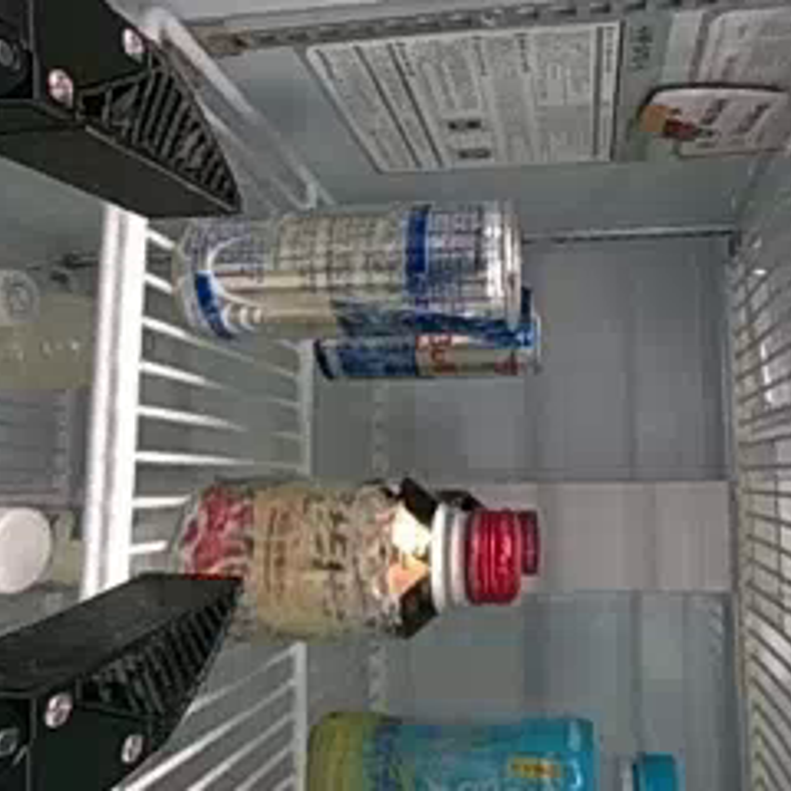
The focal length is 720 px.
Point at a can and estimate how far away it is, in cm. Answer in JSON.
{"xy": [407, 268], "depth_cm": 26.9}
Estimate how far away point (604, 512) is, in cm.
54.8
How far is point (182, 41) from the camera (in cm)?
28.8
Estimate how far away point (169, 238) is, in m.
0.29
